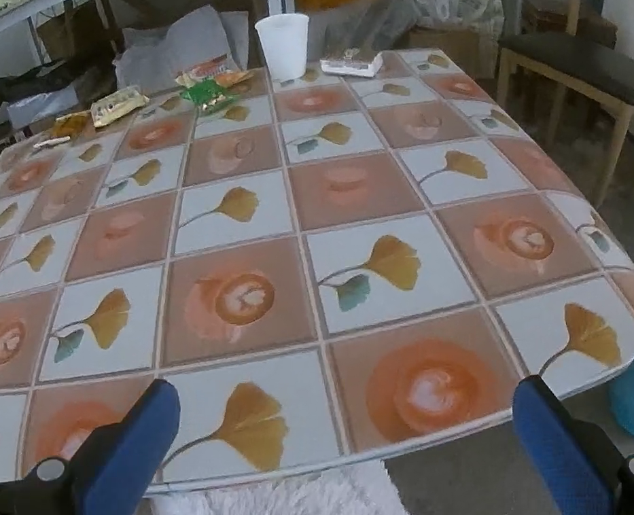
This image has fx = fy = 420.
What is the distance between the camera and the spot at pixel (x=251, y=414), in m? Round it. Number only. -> 0.20
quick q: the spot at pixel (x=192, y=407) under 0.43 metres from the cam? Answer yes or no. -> Yes
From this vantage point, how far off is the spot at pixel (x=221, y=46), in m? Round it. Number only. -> 1.39
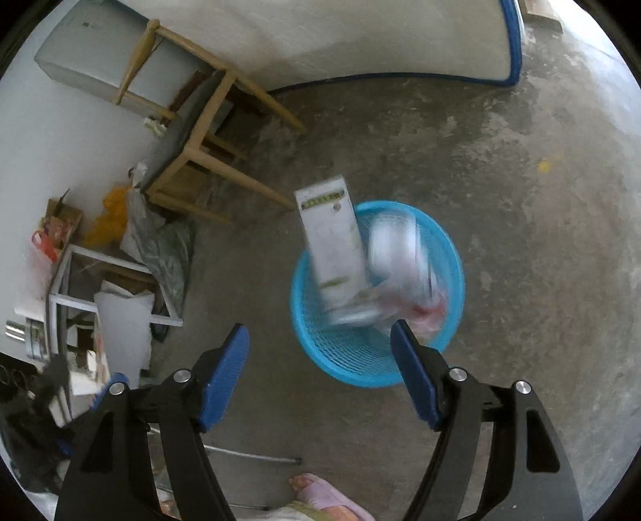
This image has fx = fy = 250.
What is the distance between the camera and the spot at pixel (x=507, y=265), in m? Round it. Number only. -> 0.36
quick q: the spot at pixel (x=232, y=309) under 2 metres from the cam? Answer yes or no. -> Yes
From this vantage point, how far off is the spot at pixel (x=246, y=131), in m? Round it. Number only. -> 1.12
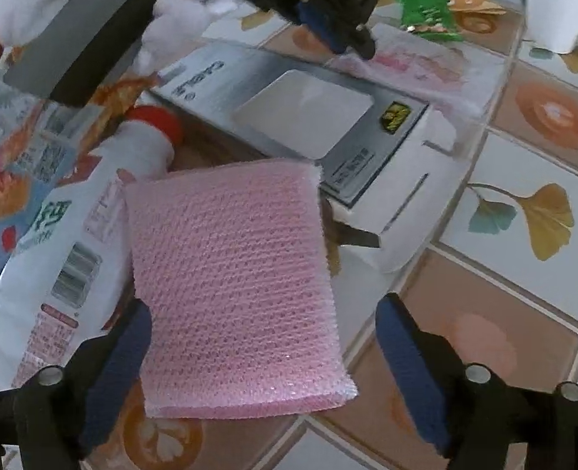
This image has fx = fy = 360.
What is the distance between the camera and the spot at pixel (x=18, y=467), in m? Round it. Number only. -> 0.13
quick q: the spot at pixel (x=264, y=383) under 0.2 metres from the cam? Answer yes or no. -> Yes
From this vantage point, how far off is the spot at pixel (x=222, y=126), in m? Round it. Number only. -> 0.19
